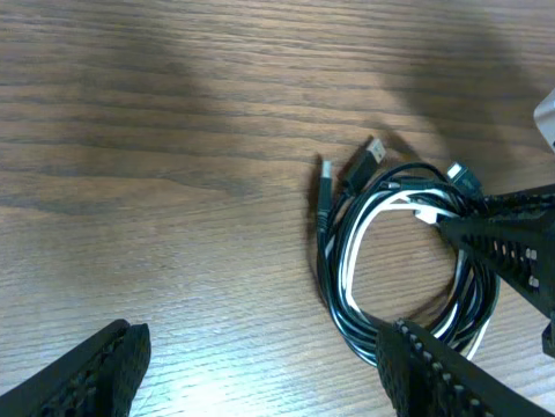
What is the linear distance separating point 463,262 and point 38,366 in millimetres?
253

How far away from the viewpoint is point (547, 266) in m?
0.185

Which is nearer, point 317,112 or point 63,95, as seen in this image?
point 63,95

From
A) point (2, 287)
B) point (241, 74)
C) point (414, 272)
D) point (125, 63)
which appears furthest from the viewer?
point (414, 272)

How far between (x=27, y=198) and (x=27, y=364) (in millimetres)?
79

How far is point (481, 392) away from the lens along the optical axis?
2.50 inches

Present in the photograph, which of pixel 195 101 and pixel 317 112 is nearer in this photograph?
pixel 195 101

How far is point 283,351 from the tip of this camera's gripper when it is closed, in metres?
0.129

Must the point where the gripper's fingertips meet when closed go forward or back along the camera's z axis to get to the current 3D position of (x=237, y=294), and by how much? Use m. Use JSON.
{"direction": "forward", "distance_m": 0.115}

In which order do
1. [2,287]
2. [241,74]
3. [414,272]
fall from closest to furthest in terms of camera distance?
[2,287] → [241,74] → [414,272]

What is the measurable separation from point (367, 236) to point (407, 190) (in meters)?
0.038

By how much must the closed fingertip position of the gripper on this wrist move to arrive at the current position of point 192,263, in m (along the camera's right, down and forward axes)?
(-0.042, -0.004, 0.108)

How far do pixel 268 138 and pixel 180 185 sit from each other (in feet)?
0.197

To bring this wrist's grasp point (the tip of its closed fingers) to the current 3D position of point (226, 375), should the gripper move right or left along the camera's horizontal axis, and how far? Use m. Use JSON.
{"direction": "left", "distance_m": 0.024}

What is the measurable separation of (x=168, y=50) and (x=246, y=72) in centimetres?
4.7

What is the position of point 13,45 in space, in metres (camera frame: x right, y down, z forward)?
(-0.135, -0.083, 0.186)

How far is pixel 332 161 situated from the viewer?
23.9 centimetres

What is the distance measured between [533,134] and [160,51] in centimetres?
28.7

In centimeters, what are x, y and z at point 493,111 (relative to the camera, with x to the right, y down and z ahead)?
(16.5, -7.4, 29.1)

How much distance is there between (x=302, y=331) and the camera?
22.0cm

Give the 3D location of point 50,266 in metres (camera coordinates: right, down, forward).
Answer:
(-0.112, 0.029, 0.180)

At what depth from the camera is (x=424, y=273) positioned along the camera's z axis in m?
0.253

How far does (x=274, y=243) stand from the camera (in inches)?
8.68

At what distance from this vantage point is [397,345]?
0.095 meters

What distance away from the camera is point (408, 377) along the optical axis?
0.088m

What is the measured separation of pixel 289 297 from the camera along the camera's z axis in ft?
0.721

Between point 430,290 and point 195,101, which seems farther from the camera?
point 430,290
